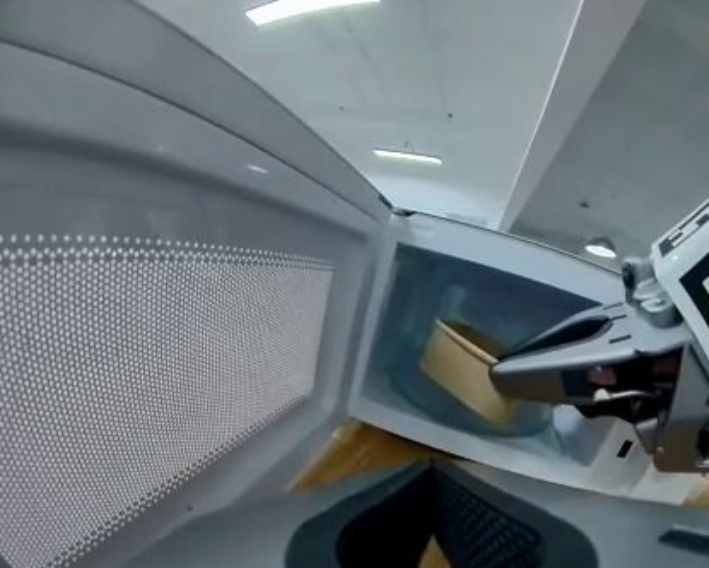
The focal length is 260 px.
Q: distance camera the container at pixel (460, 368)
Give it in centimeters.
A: Depth: 18.1 centimeters.
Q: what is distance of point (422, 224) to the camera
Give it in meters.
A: I'd estimate 0.245 meters.
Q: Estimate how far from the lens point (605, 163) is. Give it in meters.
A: Depth: 2.434 meters.
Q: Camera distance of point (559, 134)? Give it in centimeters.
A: Maybe 128.3 centimeters.
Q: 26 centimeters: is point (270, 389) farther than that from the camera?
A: no
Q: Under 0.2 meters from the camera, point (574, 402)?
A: yes
